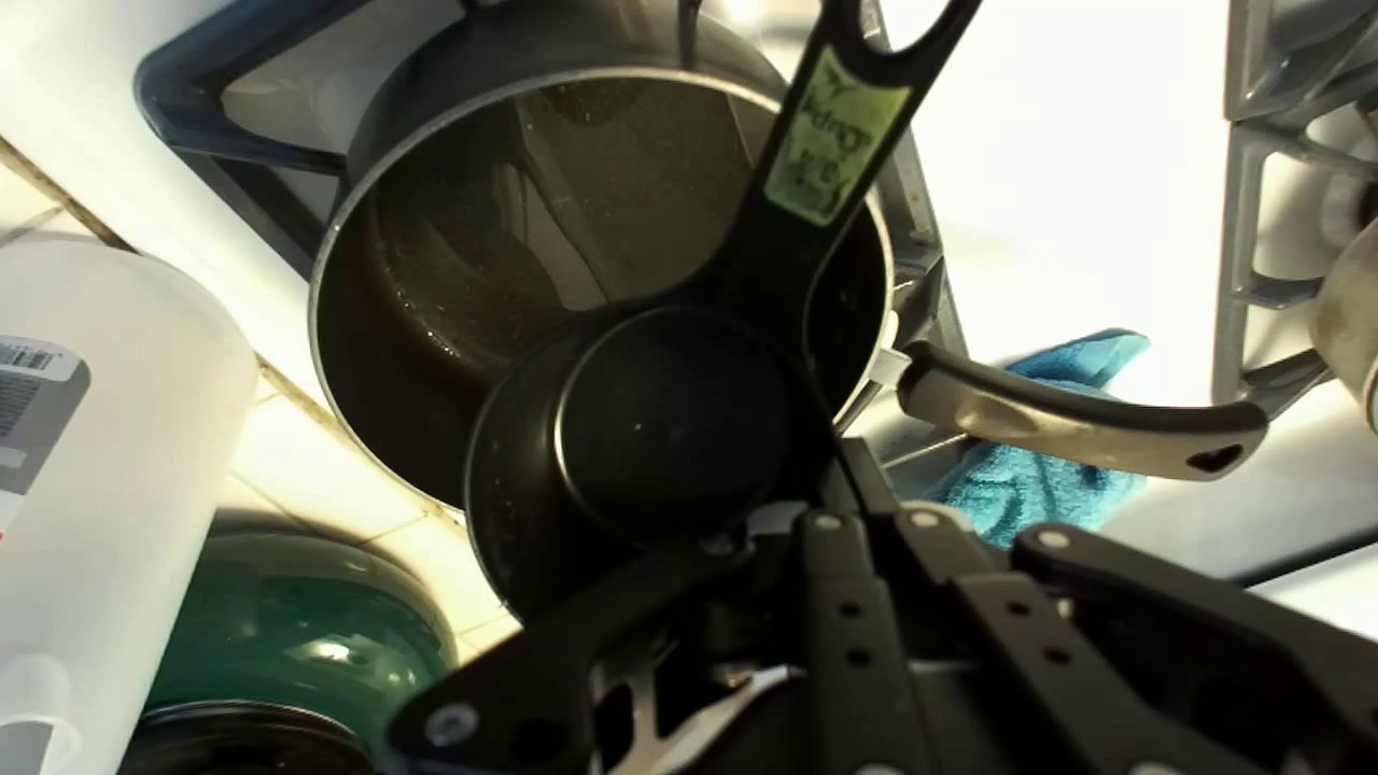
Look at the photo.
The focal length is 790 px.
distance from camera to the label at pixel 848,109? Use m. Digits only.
0.132
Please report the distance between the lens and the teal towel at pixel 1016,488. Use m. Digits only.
0.436
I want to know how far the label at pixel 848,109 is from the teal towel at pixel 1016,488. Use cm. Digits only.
35.4
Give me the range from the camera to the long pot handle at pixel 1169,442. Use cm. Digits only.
29.8
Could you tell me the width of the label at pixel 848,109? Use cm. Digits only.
1.5
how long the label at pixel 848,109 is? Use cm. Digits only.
2.5
